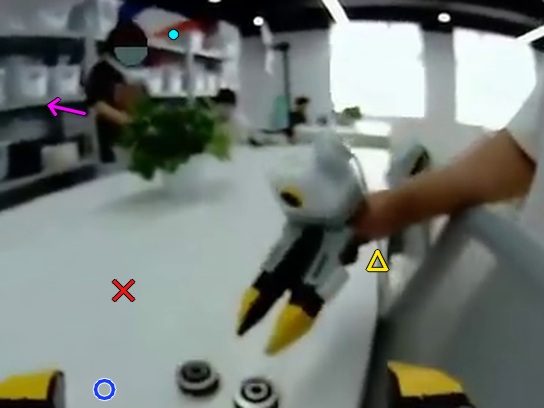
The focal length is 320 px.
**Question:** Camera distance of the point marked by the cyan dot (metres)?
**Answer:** 3.404 m

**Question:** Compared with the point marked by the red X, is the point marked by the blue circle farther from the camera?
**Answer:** nope

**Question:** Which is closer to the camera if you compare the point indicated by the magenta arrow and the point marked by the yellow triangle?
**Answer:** the point marked by the yellow triangle

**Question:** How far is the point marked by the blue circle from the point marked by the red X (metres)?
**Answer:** 0.210 m

